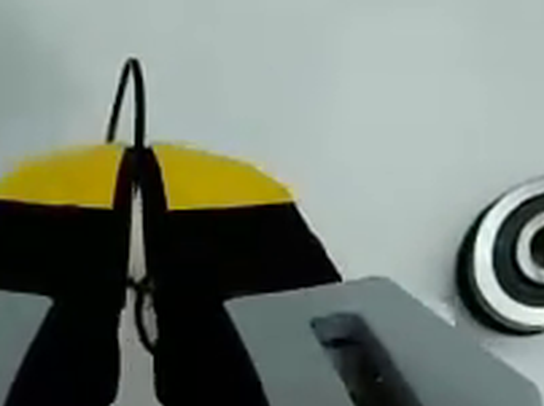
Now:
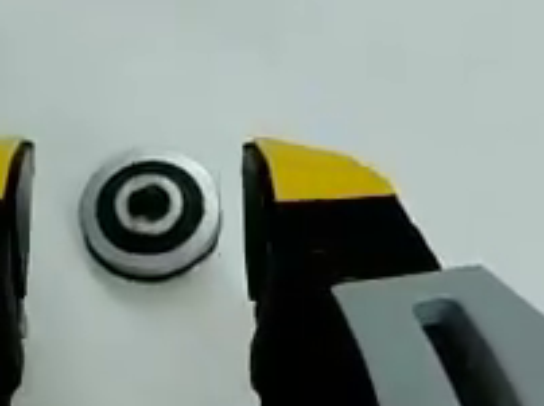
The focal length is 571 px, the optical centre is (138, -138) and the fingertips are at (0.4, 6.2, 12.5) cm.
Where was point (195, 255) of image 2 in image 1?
out of view
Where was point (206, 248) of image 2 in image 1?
out of view
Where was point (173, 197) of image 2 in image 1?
out of view
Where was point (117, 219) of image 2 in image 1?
[515, 262]
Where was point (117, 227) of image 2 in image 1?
[513, 272]
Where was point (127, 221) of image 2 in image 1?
[528, 266]
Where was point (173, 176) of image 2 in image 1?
out of view
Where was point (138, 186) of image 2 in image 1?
[543, 224]
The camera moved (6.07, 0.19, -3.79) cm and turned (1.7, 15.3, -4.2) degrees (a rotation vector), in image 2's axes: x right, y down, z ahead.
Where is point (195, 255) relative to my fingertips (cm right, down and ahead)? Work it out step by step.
In image 1: out of view, so can't triangulate
Estimated depth ≈ 13.2 cm
Right of the camera ≈ 1.6 cm
Down from the camera ≈ 11.0 cm
From the fingertips = (right, down, depth) − fingertips = (1.6, 11.0, 13.2) − (0.4, 6.2, 12.5) = (1.2, 4.8, 0.7) cm
Between the fingers? no
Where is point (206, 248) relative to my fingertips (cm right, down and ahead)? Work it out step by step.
In image 1: out of view, so can't triangulate
Estimated depth ≈ 13.5 cm
Right of the camera ≈ 1.9 cm
Down from the camera ≈ 11.0 cm
From the fingertips = (right, down, depth) − fingertips = (1.9, 11.0, 13.5) − (0.4, 6.2, 12.5) = (1.5, 4.8, 1.0) cm
Between the fingers? no
